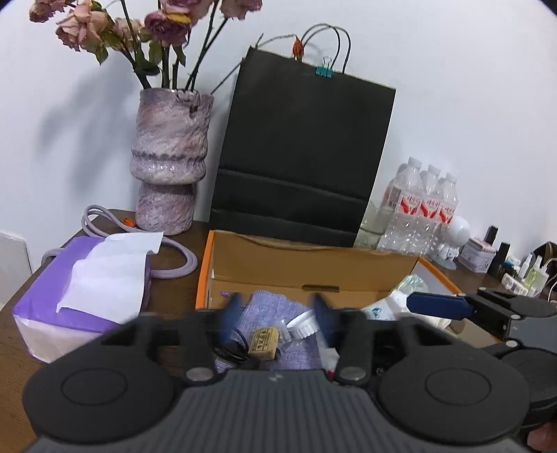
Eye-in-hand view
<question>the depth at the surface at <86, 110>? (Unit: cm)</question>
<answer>40.3</answer>
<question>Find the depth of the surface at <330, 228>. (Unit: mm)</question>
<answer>444</answer>
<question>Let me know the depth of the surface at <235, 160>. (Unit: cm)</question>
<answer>38.3</answer>
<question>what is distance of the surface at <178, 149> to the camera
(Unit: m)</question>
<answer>0.356</answer>
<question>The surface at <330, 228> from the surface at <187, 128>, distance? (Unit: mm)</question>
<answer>287</answer>
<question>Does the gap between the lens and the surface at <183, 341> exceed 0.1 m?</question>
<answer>nope</answer>
